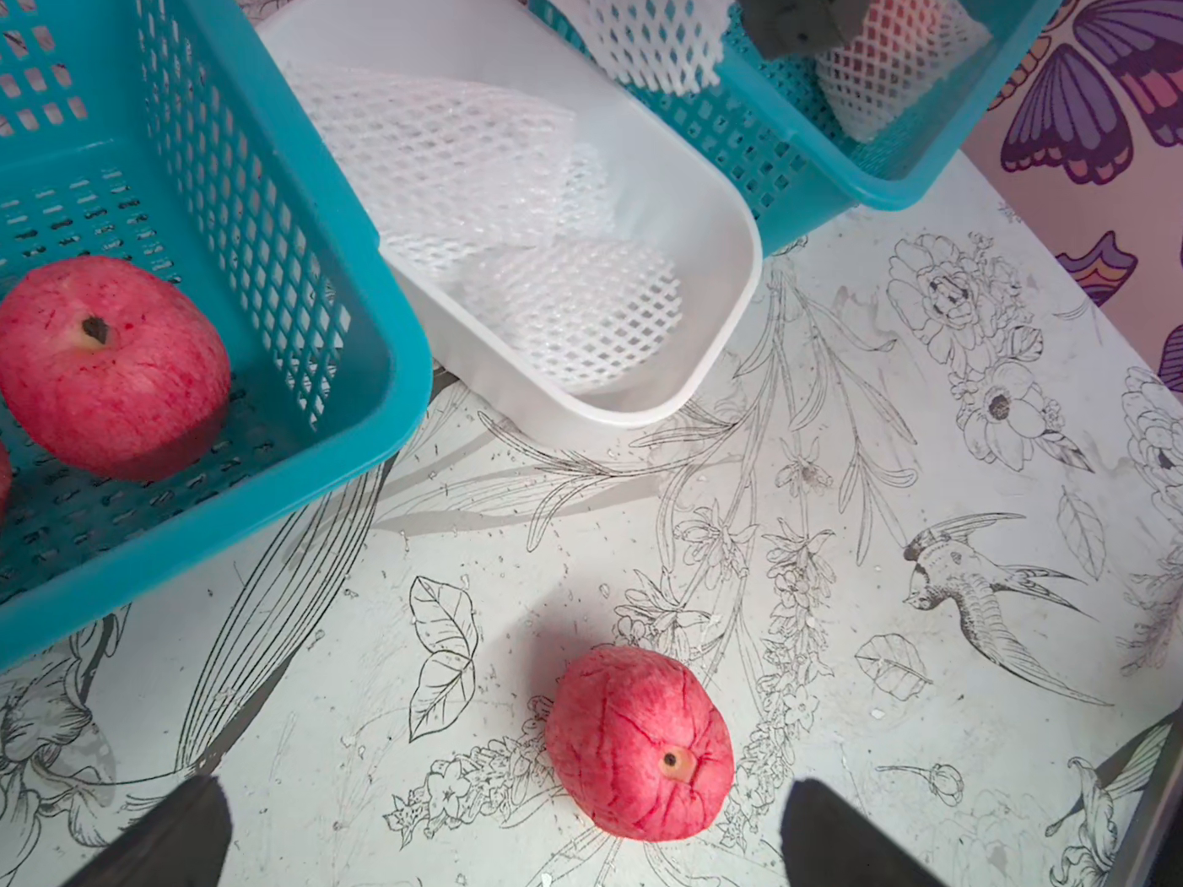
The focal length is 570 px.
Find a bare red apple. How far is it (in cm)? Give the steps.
Pixel: (639, 743)
Edges: (568, 792), (709, 699)
Apparent span = √((709 - 568)² + (792 - 699)²) = 169 px
True span ≈ 6.4 cm
Depth = focal length × true span / apparent span = 570 × 6.4 / 169 = 21.6 cm
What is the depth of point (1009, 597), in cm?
34.7
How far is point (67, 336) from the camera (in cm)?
18.6
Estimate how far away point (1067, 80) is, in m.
0.45
